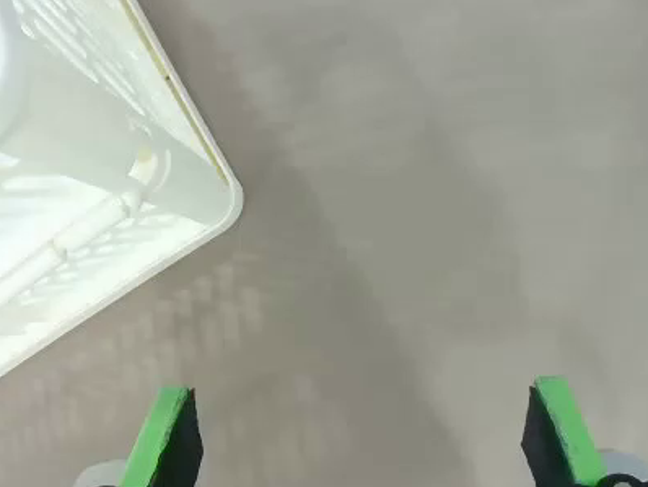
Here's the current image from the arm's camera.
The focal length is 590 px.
Which one is closer up, the point at (x=153, y=383) or the point at (x=139, y=152)?

The point at (x=139, y=152) is closer to the camera.

Estimate the camera's range to the point at (x=412, y=440). Report lengths in millimeters.

About 240 mm from the camera.

Would you say the point at (x=435, y=206) or the point at (x=43, y=256) is farther from the camera?

The point at (x=435, y=206), by depth.

Report the point-to-point distance between the point at (x=381, y=403) and the point at (x=43, y=256). Report lengths in millimeters.

Estimated: 148 mm.

Where along the depth axis is the point at (x=425, y=481), counting from the camera, in millimeters?

It's 237 mm away.

Let me know the depth of the point at (x=381, y=403). Report lengths in millimeters.

Close to 244 mm.

